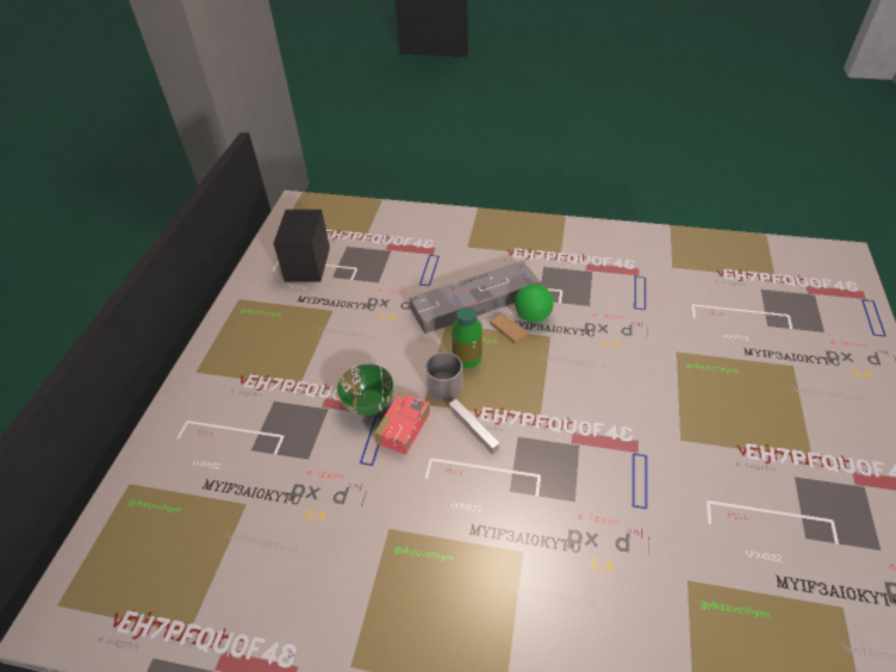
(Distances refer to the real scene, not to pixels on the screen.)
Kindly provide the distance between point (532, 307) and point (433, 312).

17 cm.

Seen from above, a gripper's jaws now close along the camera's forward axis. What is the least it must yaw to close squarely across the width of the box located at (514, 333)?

50°.

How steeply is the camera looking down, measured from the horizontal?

47°.

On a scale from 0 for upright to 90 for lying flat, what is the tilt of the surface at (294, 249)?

3°.

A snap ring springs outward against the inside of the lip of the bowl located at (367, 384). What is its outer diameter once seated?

8 cm.

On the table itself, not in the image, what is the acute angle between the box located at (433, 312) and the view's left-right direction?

24°.

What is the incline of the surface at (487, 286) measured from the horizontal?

0°.

